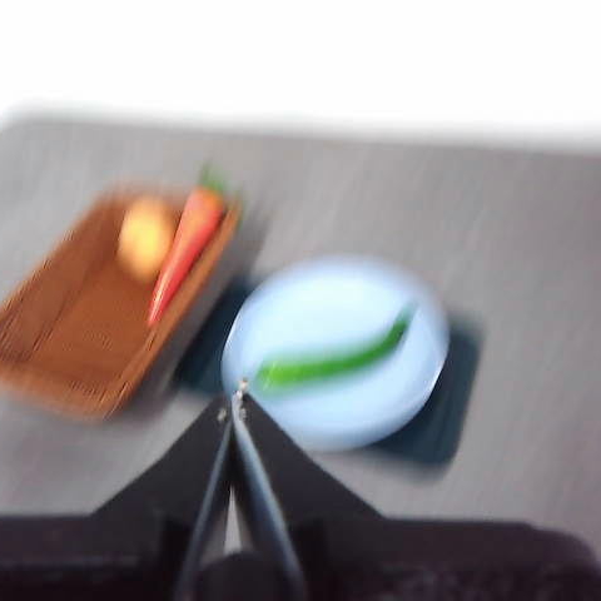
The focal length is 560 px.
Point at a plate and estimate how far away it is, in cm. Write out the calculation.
Position in the image: (327, 303)
Endpoints: (259, 286), (420, 409)
Apparent size = sqrt((420 - 259)**2 + (409 - 286)**2) = 203 px
Real size ~ 19.8 cm
Distance from the camera = focal length * real size / apparent size = 560 * 19.8 / 203 = 54.6 cm
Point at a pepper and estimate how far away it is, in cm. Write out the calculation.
Position in the image: (279, 372)
Endpoints: (260, 385), (405, 330)
Apparent size = sqrt((405 - 260)**2 + (385 - 330)**2) = 155 px
Real size ~ 14.7 cm
Distance from the camera = focal length * real size / apparent size = 560 * 14.7 / 155 = 53.1 cm
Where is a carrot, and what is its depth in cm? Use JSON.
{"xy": [202, 213], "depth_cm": 60.3}
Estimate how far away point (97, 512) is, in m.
0.079
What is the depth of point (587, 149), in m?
0.673
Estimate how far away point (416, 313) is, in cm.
53.4
